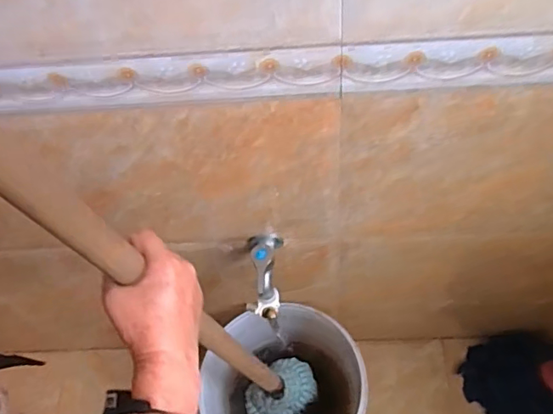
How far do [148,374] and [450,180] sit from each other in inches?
15.23

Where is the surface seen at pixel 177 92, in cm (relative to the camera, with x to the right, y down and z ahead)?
(-8.8, -10.2, 47.7)

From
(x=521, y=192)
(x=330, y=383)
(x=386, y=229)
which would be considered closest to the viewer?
(x=521, y=192)

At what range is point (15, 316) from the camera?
3.431ft

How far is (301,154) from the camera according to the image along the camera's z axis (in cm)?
56.3

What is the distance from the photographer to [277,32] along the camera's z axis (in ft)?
1.35

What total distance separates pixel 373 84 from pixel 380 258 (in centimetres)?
38.8

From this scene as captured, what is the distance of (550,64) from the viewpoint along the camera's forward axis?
16.99 inches

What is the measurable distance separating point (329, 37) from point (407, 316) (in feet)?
2.59

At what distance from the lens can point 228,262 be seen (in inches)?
32.46

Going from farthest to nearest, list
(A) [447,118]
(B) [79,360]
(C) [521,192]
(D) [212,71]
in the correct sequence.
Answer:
1. (B) [79,360]
2. (C) [521,192]
3. (A) [447,118]
4. (D) [212,71]

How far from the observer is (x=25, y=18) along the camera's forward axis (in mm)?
407

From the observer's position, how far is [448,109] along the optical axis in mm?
489

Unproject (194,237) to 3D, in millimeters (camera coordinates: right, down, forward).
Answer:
(-112, 41, 736)

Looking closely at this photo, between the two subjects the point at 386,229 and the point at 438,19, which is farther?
the point at 386,229

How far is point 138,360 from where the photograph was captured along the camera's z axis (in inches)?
16.51

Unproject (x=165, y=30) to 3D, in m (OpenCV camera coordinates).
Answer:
(-0.086, -0.137, 0.417)

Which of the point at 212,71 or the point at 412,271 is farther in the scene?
the point at 412,271

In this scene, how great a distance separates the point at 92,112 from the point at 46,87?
4.8 centimetres

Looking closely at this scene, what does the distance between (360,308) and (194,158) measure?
1.862 ft

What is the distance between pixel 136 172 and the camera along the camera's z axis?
1.955 feet

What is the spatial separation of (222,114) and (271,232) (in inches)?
10.25

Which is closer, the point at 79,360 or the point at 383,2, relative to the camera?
the point at 383,2
